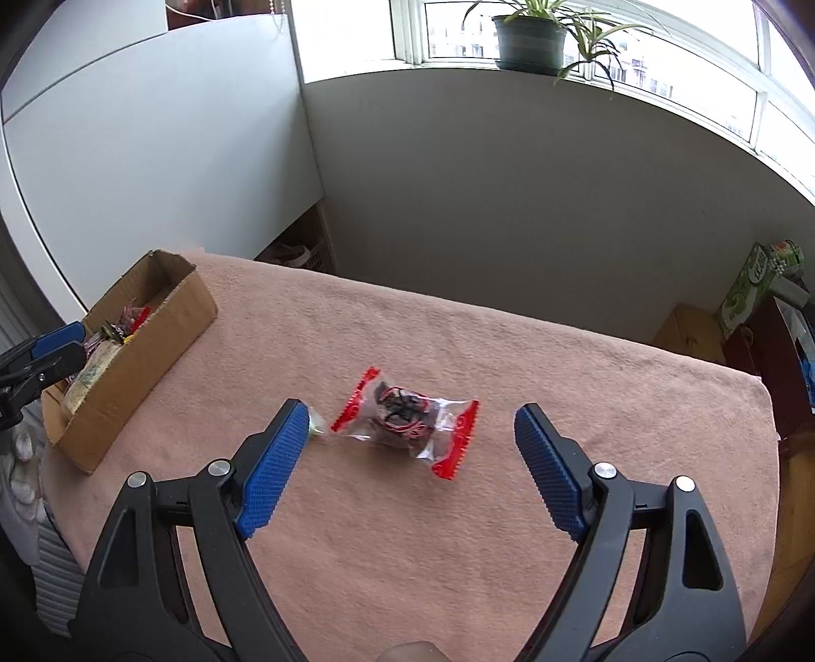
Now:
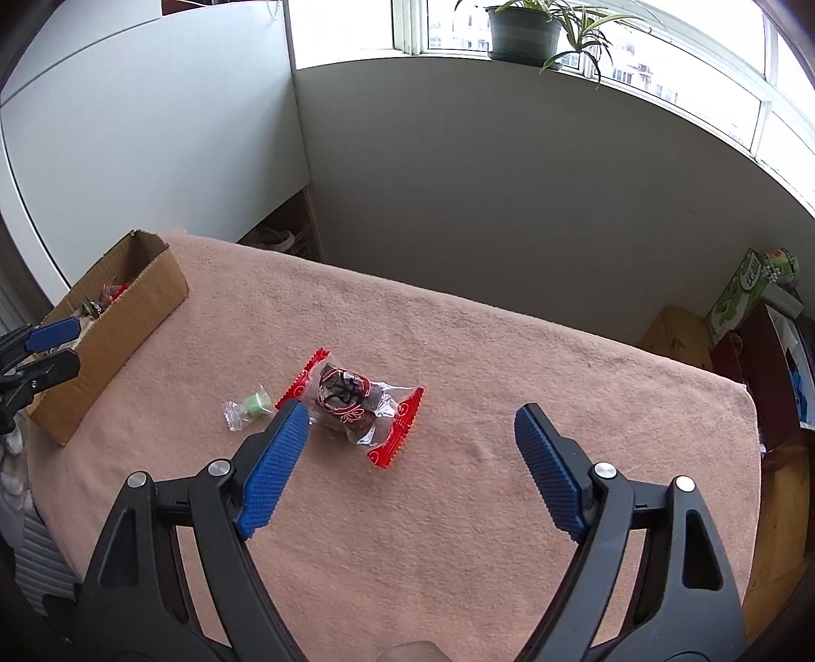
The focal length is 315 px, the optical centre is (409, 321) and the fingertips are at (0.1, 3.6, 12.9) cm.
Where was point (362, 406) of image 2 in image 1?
[423, 423]
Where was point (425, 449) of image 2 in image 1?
[481, 458]
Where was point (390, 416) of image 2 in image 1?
[450, 429]
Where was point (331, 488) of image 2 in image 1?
[393, 503]
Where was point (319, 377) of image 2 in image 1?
[374, 396]
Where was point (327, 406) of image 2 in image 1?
[388, 424]
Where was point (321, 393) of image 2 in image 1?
[381, 413]
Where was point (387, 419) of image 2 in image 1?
[447, 433]
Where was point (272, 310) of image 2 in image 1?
[311, 330]
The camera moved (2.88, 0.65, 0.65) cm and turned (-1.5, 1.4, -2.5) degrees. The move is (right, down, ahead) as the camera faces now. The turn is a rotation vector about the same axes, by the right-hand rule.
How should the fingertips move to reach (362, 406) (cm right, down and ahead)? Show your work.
Match in image 1: (423, 423)
Lens distortion: small
With the camera's turn undone = (423, 423) rotated by (1.5, -1.4, 2.5) degrees = (411, 414)
Shift in x = 411 - 362 = 49 px
Pixels from centre = 411 - 409 = 2 px
Depth = (focal length * move right - pixels from centre * move ahead) / shift = (315 * 2.88 - 2 * 0.65) / 49 = (907.2 - 1.3) / 49 = 905.9 / 49 = 18.5 cm
Right of the camera ~ -2.8 cm
Down from the camera ~ 5.2 cm
From the fingertips = (right, down, depth) - fingertips = (-2.8, 5.2, 18.5) - (0.1, 3.6, 12.9) = (-2.9, 1.6, 5.6) cm
Between the fingers? no
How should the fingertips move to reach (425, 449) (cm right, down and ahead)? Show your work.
Match in image 1: (481, 458)
Lens distortion: too large to triangulate
Estimated depth ~ 18.5 cm
Right of the camera ~ 1.0 cm
Down from the camera ~ 8.0 cm
From the fingertips = (right, down, depth) - fingertips = (1.0, 8.0, 18.5) - (0.1, 3.6, 12.9) = (0.9, 4.4, 5.6) cm
Between the fingers? no
